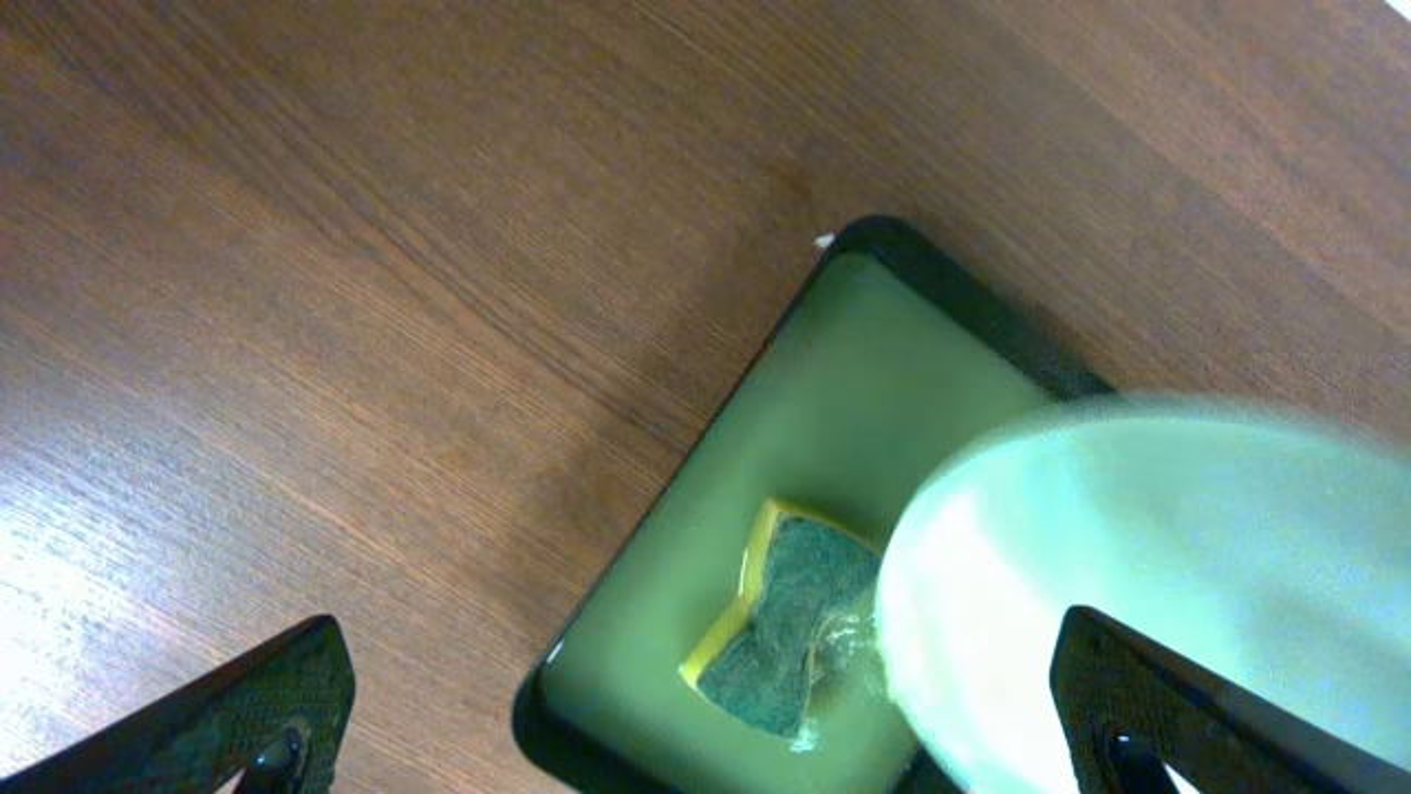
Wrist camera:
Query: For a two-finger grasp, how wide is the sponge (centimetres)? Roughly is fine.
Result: I'd say 6 cm.
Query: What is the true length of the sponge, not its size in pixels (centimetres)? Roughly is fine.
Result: Roughly 9 cm at its longest.
